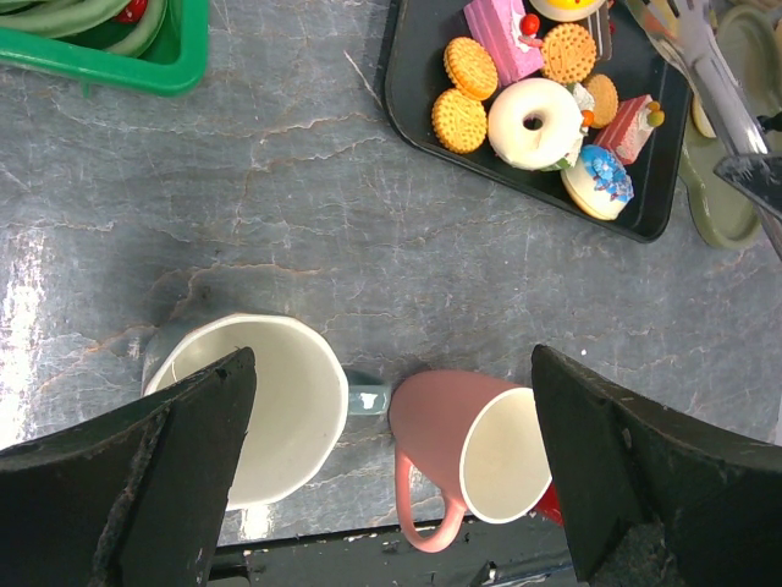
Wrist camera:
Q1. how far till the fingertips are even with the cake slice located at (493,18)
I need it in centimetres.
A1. 30.0cm

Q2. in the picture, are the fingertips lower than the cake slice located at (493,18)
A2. yes

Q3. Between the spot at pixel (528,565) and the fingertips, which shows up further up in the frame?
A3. the fingertips

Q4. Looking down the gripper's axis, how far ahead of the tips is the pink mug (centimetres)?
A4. 3.7cm

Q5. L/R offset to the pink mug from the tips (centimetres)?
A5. right by 4.1cm

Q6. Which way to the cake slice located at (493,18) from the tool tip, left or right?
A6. right

